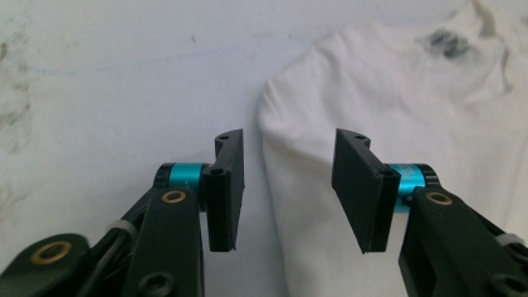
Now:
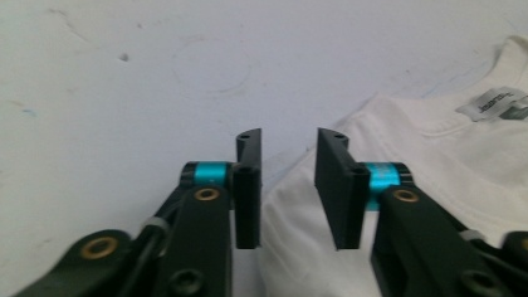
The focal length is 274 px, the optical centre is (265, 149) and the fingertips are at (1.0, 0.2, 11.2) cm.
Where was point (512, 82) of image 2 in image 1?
[460, 32]
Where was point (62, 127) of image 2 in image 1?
out of view
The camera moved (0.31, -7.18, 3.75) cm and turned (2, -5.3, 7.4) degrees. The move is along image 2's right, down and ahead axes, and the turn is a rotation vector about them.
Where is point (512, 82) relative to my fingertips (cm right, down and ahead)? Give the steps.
In image 1: (460, 32)
Lens distortion: small
Without the rotation = (460, 32) rotated by (-2, 5.3, -7.4) degrees = (480, 8)
Shift in y = 8 - 82 = -74 px
Pixels from centre = 8 - 149 = -141 px
Depth = (focal length · move down - pixels from centre · move ahead) / shift = (274 · (-7.18) - (-141) · 3.75) / (-74) = (-1967.32 - (-528.75)) / (-74) = -1438.57 / (-74) = 19.4 cm
Right of the camera ≈ 17.7 cm
Down from the camera ≈ -4.8 cm
From the fingertips = (right, down, depth) - fingertips = (17.7, -4.8, 19.4) - (1.0, 0.2, 11.2) = (16.7, -5.0, 8.2) cm
Between the fingers? no
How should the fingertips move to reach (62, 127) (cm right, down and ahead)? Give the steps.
In image 1: out of view, so can't triangulate
Depth by eye ≈ 13.9 cm
Right of the camera = (x - centre x) · depth / focal length = (62 - 265) · 13.9 / 274 = -10.3 cm
Down from the camera = (y - centre y) · depth / focal length = (127 - 149) · 13.9 / 274 = -1.1 cm
From the fingertips = (right, down, depth) - fingertips = (-10.3, -1.1, 13.9) - (1.0, 0.2, 11.2) = (-11.3, -1.3, 2.7) cm
Between the fingers? no
